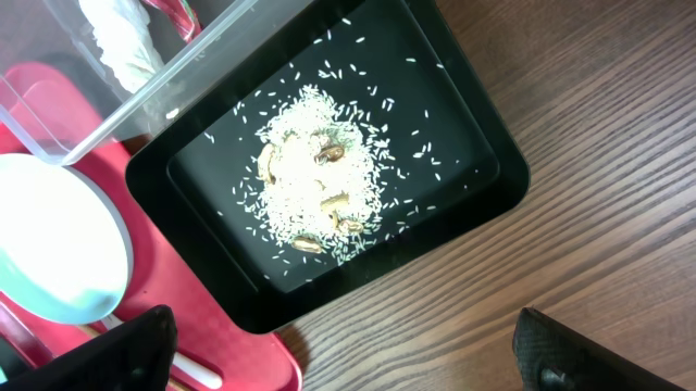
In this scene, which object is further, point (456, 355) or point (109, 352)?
point (456, 355)

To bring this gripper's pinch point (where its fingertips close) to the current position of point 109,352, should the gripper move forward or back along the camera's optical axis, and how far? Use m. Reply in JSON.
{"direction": "back", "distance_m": 0.026}

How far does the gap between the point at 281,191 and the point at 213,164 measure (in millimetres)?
65

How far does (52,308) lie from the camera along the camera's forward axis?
0.379m

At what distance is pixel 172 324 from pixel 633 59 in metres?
0.310

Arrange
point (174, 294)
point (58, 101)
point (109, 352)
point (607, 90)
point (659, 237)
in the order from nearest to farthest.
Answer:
point (109, 352), point (607, 90), point (659, 237), point (58, 101), point (174, 294)

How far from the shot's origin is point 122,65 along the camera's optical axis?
0.263 metres

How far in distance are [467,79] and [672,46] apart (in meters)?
0.136

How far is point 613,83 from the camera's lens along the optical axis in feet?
0.801

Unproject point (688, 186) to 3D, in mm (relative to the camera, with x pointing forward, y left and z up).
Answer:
(256, -252, 6)

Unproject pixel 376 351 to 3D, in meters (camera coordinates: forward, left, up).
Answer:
(0.344, -0.031, -0.154)

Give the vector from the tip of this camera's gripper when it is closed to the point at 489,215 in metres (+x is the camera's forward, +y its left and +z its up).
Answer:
(0.158, -0.104, 0.020)

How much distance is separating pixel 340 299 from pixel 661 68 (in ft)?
0.991

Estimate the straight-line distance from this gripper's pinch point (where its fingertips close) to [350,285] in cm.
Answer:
20.5

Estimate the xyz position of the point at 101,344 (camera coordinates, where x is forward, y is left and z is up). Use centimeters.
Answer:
(6.9, 4.8, -3.0)

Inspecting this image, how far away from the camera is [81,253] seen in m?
0.360

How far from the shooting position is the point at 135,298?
0.372 meters

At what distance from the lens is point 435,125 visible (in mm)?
270

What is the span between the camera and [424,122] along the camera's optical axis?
270mm

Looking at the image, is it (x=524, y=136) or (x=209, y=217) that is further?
(x=209, y=217)

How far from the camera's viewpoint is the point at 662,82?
0.240m

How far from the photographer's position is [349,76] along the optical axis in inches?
10.59

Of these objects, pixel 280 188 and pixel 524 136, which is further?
pixel 280 188

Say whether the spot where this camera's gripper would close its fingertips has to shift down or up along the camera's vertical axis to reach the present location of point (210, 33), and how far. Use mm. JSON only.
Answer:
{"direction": "up", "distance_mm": 117}

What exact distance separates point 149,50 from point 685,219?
1.394ft

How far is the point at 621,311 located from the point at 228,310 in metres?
0.334

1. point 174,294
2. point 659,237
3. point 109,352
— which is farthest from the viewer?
point 174,294
